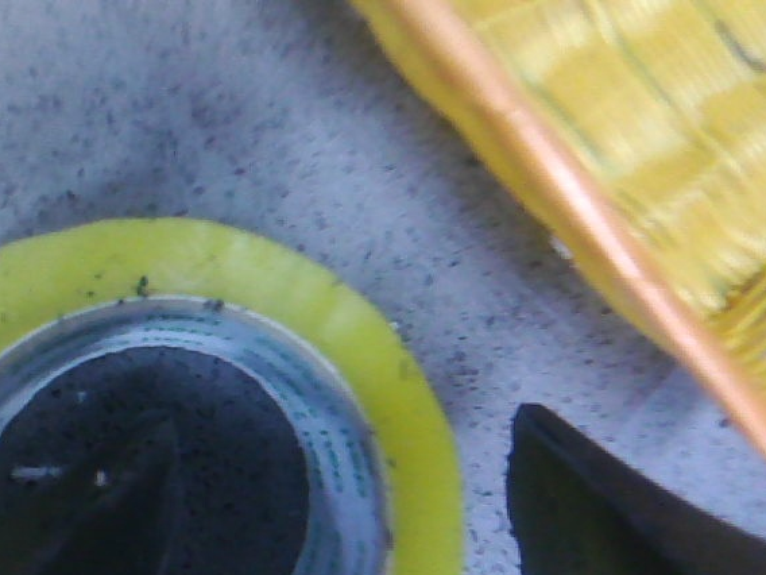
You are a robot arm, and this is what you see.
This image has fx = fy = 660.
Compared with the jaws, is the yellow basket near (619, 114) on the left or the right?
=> right
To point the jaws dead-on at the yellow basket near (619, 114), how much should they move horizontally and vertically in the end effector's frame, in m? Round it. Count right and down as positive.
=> 0.09, -0.05
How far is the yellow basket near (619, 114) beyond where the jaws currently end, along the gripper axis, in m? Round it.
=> 0.12
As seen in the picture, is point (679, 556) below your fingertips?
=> yes
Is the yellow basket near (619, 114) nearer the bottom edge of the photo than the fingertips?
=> no
